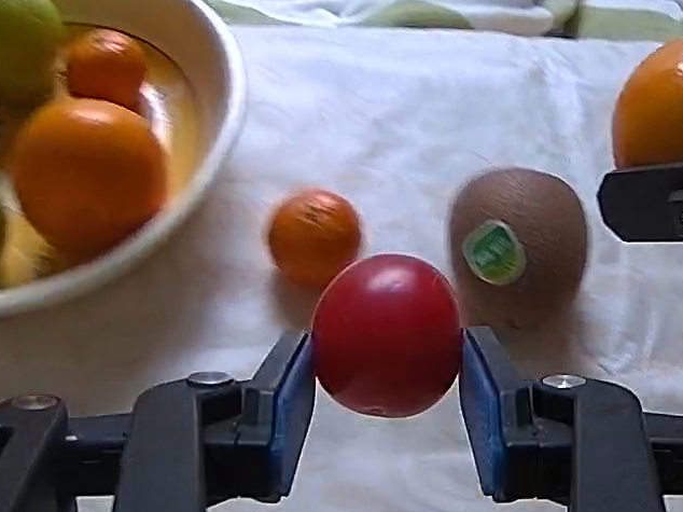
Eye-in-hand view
Which is the narrower of the two in the real world, the small red fruit at [386, 326] or the kiwi at [517, 223]?
A) the kiwi B) the small red fruit
B)
Is the kiwi at [517, 223] sitting left or right of the small red fruit at [386, 326] in the photo?
A) left B) right
B)
Which side is the small red fruit at [386, 326] on compared to the cream bowl at [140, 4] in the image, right or left?
A) right B) left
A)
Which direction in the image, down or up, should the cream bowl at [140, 4] be moved toward the kiwi at [517, 223]?
A) up B) down
B)
The small red fruit at [386, 326] doesn't move. Which direction in the frame, up or down, does the cream bowl at [140, 4] have to travel to reach it?
A) down B) up
A)
Is the kiwi at [517, 223] a place that the small red fruit at [386, 326] reaches by moving closer to the camera or farther from the camera?
A) closer B) farther
B)
